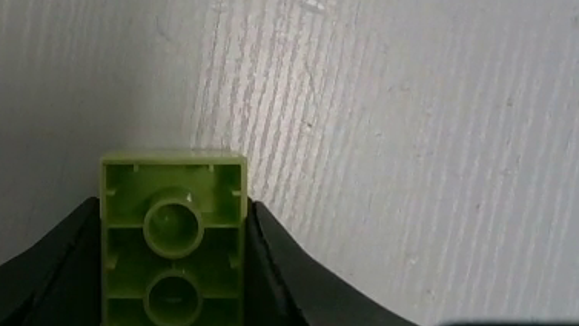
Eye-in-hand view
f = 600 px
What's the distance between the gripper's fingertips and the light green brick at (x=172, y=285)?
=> Around 0.023 m.
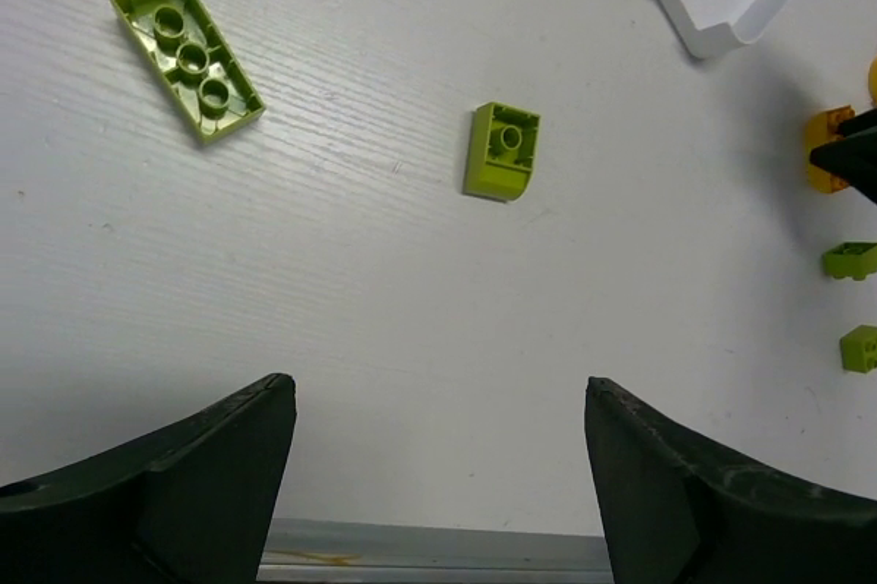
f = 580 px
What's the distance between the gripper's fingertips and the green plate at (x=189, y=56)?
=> Around 0.205 m.
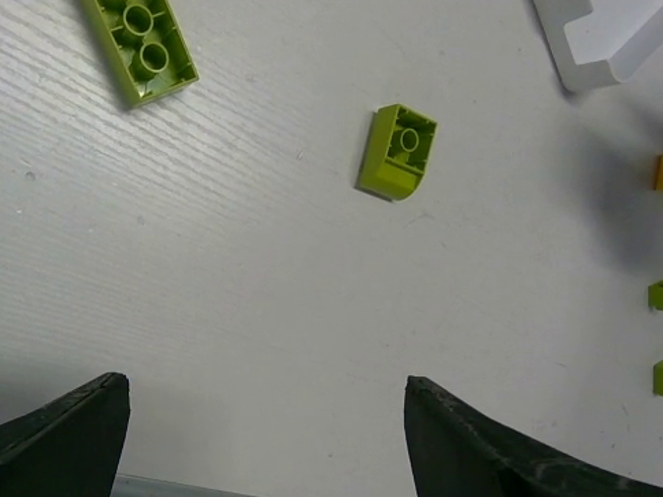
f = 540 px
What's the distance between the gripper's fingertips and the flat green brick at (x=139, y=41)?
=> Around 0.186 m.
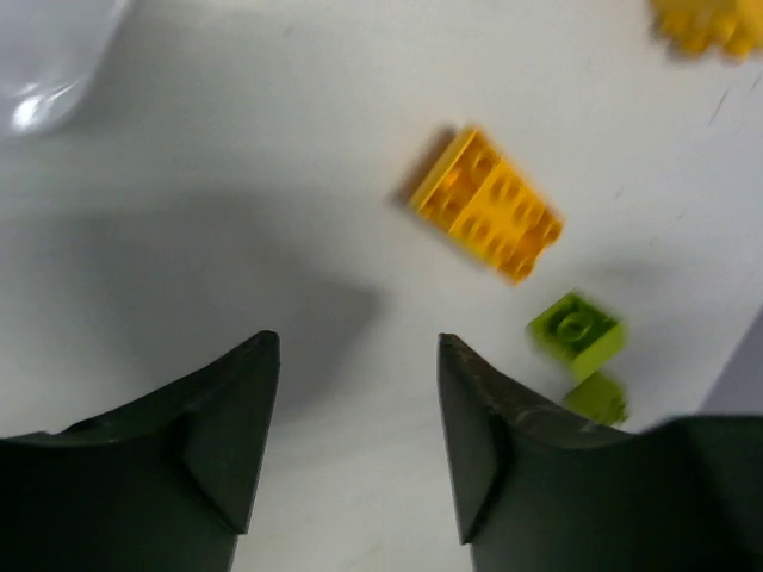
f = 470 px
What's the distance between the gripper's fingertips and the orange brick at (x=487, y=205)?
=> Around 0.062 m.
